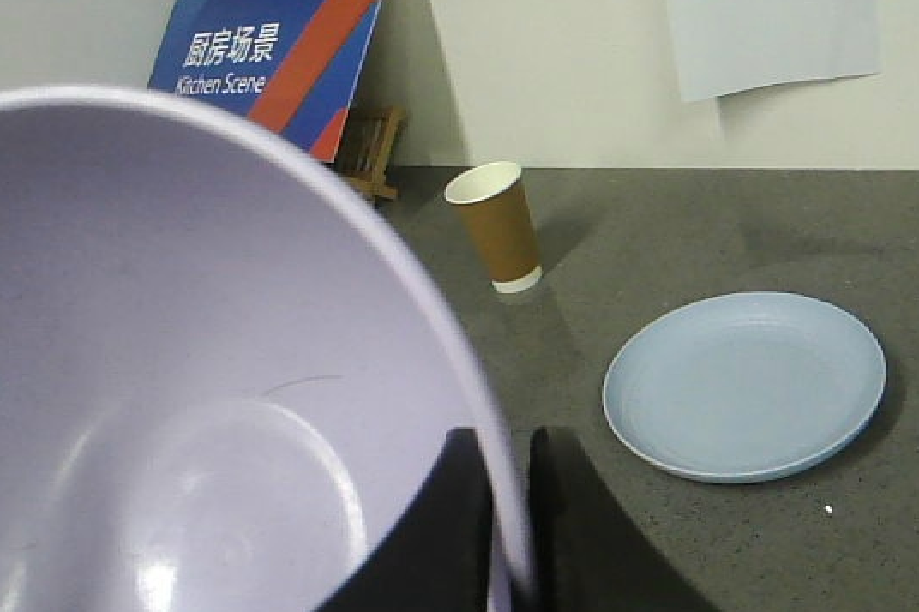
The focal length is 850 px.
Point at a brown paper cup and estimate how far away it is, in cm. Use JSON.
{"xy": [487, 198], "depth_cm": 89.6}
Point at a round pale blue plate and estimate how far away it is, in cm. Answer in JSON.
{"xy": [743, 386], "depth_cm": 71.0}
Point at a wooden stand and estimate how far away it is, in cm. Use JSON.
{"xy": [369, 134], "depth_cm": 133.7}
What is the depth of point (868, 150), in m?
0.950
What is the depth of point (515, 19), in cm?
111.6
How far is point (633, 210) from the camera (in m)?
1.049
